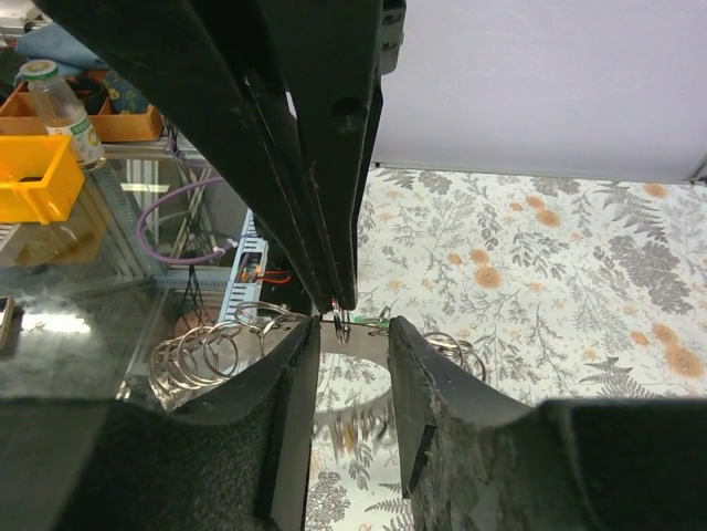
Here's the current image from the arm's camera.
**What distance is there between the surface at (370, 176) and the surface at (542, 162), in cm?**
35.1 cm

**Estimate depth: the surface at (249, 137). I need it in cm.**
9.7 cm

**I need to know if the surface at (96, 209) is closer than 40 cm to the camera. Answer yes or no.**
No

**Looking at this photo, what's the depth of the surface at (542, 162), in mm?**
839 mm

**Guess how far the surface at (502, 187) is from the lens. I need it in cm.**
75.7 cm

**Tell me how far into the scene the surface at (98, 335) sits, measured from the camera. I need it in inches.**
21.0 in

